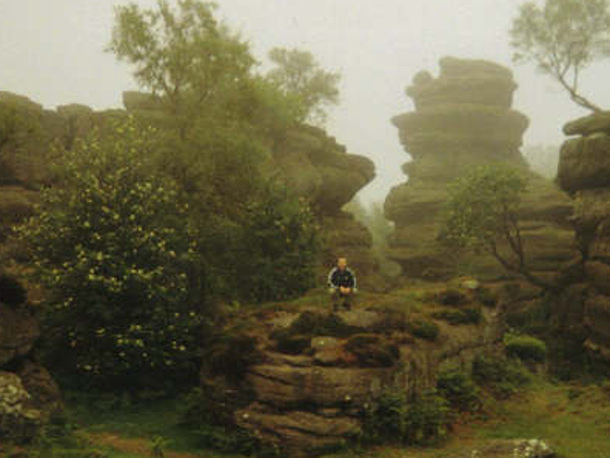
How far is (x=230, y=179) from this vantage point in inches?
1251

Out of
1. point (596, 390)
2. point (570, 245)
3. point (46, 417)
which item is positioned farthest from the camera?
point (570, 245)

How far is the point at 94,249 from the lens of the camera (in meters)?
22.9

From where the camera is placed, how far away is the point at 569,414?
19091mm

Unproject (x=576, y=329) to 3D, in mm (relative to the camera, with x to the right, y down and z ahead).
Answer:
(18758, 6909, 32256)

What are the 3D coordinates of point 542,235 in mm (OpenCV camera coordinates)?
(21889, 549, 43721)

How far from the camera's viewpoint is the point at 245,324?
67.9ft

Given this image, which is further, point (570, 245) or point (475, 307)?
point (570, 245)

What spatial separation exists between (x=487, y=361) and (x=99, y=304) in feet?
55.5

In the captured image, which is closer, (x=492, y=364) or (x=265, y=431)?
(x=265, y=431)

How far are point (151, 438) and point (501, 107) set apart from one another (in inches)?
2719

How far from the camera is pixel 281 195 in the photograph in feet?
97.1

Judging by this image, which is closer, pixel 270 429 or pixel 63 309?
pixel 270 429

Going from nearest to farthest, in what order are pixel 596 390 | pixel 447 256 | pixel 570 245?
1. pixel 596 390
2. pixel 570 245
3. pixel 447 256

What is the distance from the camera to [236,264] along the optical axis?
92.2 ft

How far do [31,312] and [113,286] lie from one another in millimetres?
2923

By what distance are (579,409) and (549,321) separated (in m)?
17.2

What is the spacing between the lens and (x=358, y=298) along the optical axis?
2294 centimetres

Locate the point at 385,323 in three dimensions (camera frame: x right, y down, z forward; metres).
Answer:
(3.32, 3.80, 20.02)

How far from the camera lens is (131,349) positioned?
838 inches

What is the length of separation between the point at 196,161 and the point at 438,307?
16.6 meters

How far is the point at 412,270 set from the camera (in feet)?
173

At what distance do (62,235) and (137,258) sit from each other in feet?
10.7
